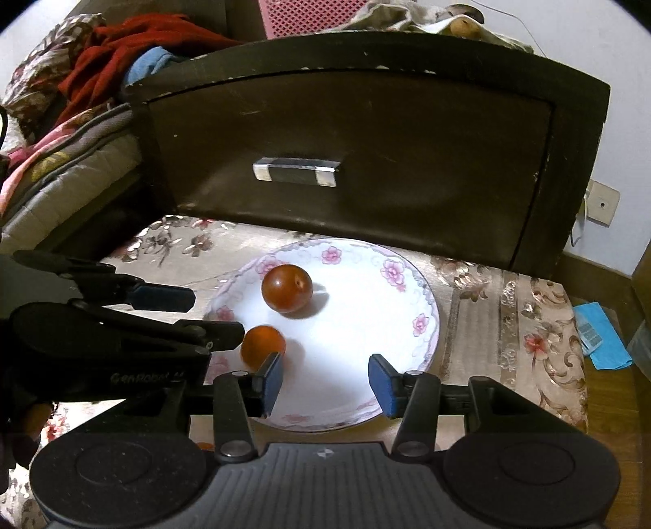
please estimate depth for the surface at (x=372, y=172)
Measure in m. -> About 0.261m
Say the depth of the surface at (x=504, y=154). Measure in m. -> About 0.197m
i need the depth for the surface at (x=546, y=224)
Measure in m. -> About 0.213m
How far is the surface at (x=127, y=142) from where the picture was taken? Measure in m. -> About 0.349m
